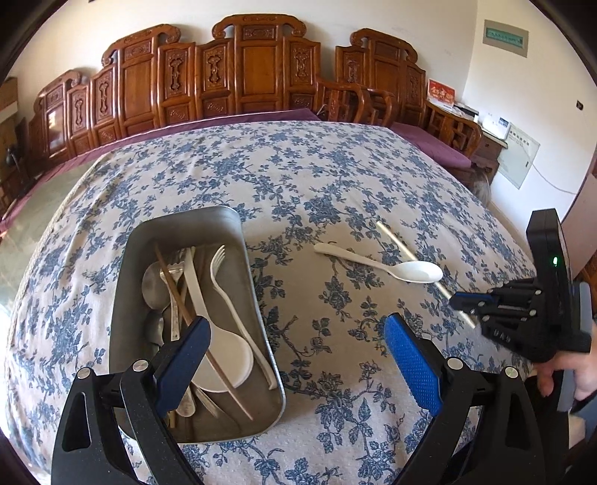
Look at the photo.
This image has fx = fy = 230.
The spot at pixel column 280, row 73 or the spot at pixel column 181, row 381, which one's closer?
spot at pixel column 181, row 381
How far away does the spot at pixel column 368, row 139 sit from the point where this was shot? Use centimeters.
56.8
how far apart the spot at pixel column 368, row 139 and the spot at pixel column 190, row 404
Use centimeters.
67.8
